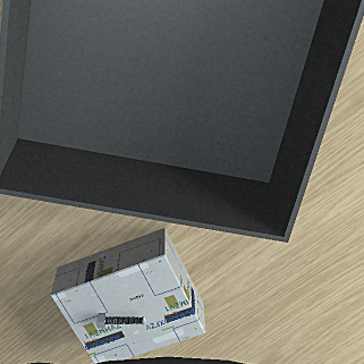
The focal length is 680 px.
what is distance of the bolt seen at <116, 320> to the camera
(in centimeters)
~46.0 centimeters.
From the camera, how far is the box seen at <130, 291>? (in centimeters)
~45.7 centimeters.
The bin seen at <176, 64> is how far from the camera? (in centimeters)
~41.8 centimeters.
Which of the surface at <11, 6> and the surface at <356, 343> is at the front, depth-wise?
The surface at <11, 6>.
